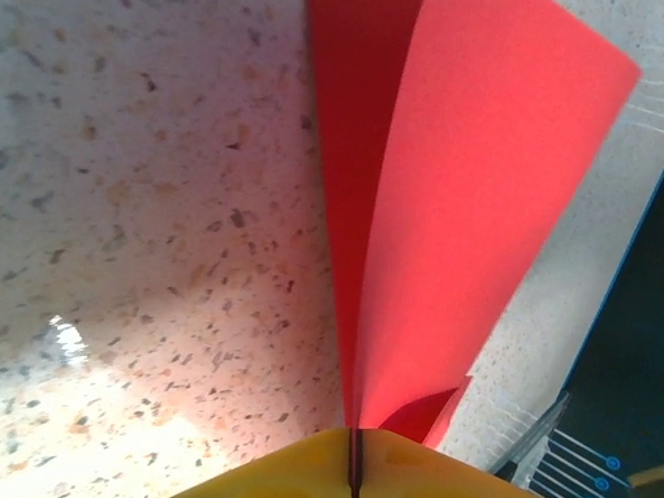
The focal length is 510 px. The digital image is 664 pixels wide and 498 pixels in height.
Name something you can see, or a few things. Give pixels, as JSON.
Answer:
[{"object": "red paper sheet", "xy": [479, 192]}]

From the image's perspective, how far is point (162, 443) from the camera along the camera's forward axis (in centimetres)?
12.0

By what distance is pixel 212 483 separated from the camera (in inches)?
2.69

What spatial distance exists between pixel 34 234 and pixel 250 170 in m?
0.043

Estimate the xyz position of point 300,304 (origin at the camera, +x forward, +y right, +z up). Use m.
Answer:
(0.140, -0.009, -0.015)

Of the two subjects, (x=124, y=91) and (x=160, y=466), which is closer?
(x=124, y=91)

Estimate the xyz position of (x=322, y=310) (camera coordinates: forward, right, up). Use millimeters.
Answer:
(149, -3, -18)

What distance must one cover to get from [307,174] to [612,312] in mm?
634

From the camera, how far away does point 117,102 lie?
0.083 m

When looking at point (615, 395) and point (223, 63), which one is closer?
point (223, 63)

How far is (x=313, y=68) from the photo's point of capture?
11.0cm

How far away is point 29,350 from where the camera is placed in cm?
8.7

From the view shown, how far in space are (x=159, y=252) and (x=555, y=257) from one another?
29.7 cm

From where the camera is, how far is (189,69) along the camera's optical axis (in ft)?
0.294

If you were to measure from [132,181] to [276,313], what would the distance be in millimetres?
57

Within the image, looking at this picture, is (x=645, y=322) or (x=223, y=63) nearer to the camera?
(x=223, y=63)

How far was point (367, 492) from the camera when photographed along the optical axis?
65mm

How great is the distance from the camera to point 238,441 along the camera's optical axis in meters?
0.143
